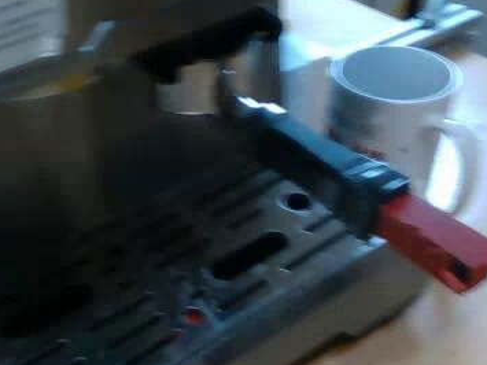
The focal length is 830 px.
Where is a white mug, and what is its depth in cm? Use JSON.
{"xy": [397, 117], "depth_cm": 52.3}
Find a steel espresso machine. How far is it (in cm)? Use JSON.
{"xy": [45, 271], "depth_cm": 45.4}
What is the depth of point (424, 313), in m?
0.51
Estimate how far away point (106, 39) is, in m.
0.28
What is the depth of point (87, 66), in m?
0.28
